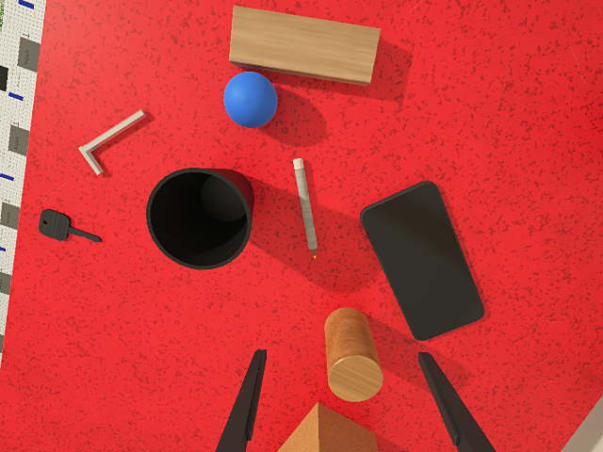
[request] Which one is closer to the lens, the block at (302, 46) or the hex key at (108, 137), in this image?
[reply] the block
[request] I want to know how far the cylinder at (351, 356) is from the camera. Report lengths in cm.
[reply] approx. 28.0 centimetres
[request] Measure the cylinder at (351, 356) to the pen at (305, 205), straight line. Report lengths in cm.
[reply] approx. 13.4 centimetres
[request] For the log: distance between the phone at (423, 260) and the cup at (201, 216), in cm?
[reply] approx. 21.0 centimetres
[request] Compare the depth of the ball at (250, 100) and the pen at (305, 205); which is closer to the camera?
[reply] the ball
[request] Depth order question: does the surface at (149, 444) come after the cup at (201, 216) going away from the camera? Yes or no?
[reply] yes
